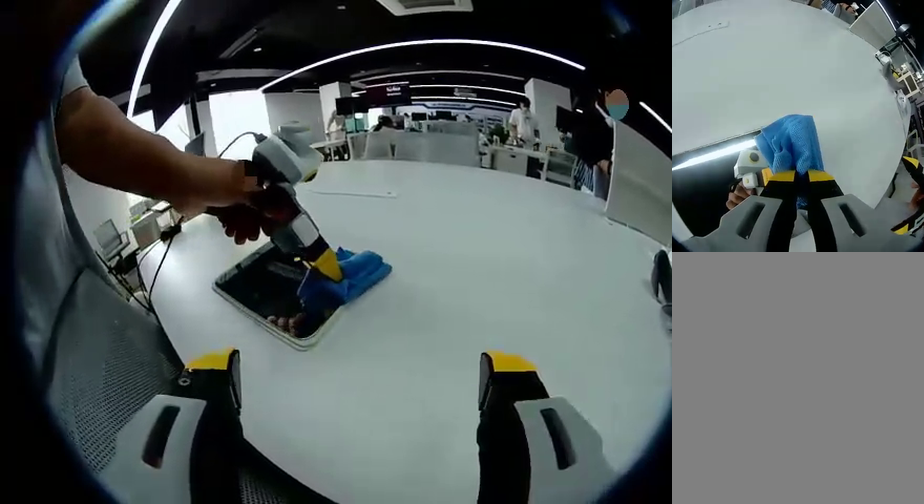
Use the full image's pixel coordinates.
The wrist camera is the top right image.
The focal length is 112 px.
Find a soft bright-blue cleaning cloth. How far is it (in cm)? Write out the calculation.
Pixel: (794, 141)
Opposite edges: (761, 151), (818, 140)
Apparent size = √((818 - 761)² + (151 - 140)²) = 58 px
True size ≈ 6.5 cm
Distance = focal length × true size / apparent size = 112 × 6.5 / 58 = 12.6 cm
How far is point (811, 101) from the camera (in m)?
0.181
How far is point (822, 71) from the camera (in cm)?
22.0
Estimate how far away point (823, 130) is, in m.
0.173
